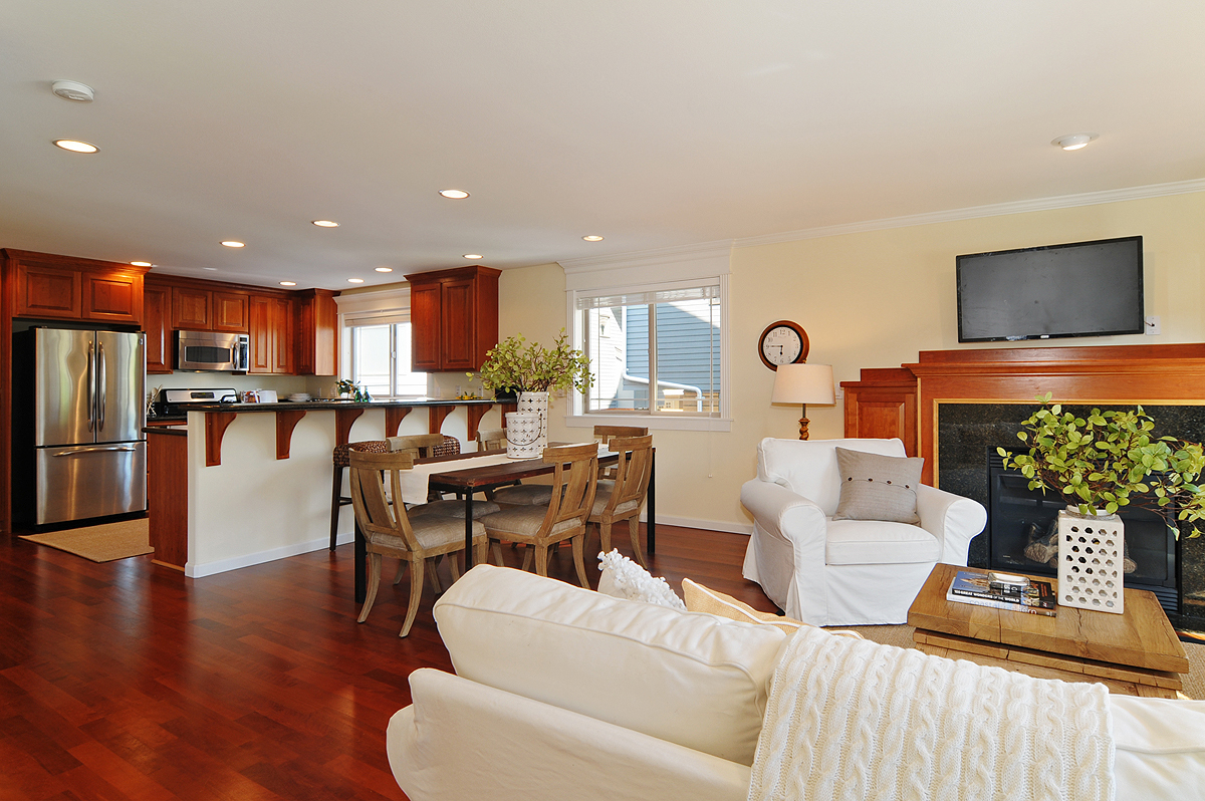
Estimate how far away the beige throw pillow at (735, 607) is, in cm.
121.8
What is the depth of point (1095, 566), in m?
2.131
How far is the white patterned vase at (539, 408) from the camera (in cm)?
417.2
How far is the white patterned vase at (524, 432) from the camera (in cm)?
408.6
